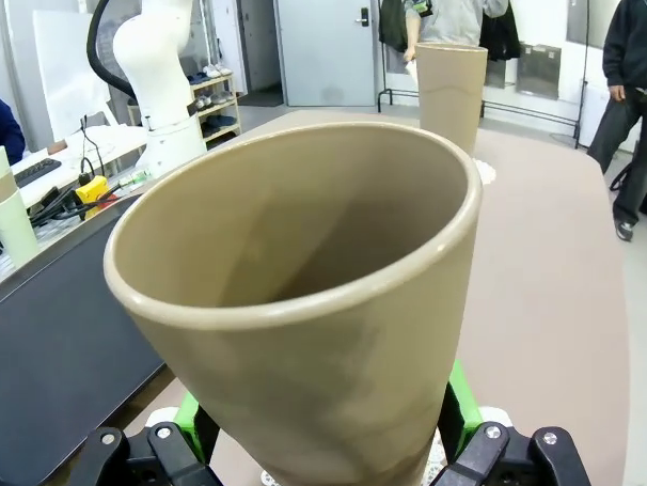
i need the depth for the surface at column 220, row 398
0.07m

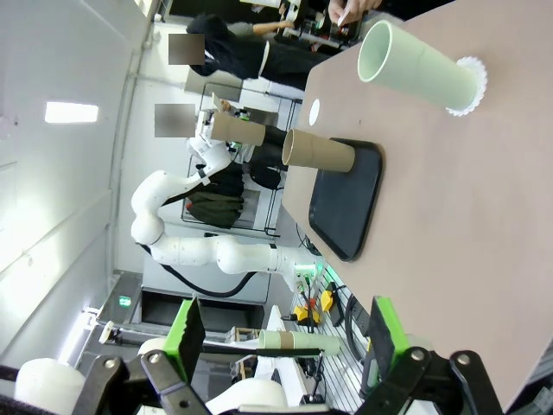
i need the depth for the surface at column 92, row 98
2.83m

